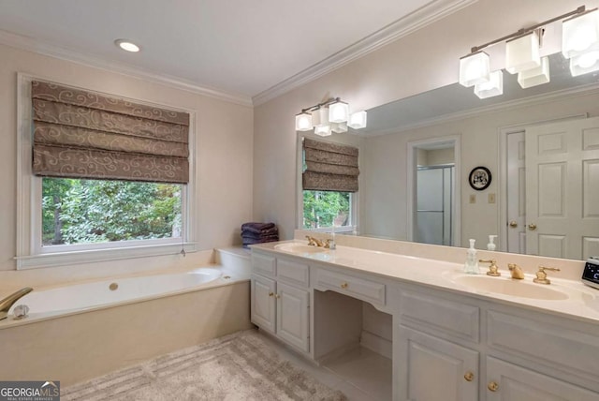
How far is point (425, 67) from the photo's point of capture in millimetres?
1908

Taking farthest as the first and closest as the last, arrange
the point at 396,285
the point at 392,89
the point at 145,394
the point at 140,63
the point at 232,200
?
the point at 232,200, the point at 140,63, the point at 392,89, the point at 145,394, the point at 396,285

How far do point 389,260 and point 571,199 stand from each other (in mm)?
968

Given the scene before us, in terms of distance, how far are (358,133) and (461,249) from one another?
1.17 meters

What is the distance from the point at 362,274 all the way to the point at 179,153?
231 centimetres

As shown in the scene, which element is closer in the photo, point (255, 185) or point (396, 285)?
point (396, 285)

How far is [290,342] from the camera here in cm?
218

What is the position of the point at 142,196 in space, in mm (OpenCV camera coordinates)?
(-1607, -43, 2941)

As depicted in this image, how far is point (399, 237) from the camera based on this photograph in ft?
6.84

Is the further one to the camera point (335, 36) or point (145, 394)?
point (335, 36)

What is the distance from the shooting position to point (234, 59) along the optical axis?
8.38 feet

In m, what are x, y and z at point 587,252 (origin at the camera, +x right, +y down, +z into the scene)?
(1.36, 0.25, 1.36)

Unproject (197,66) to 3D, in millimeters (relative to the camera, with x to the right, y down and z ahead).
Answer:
(-968, -1260, 2711)

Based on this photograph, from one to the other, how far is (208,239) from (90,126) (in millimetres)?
1554

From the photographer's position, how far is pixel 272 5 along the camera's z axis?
184 cm

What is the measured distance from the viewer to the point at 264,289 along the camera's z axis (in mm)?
2459

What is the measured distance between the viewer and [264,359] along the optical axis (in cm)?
218

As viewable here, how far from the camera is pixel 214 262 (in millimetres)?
3301

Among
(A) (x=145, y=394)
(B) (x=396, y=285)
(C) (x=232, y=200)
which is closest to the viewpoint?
(B) (x=396, y=285)

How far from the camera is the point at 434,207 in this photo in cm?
191

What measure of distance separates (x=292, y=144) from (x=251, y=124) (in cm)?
89

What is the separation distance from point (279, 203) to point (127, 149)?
61.5 inches

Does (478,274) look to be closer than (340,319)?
Yes
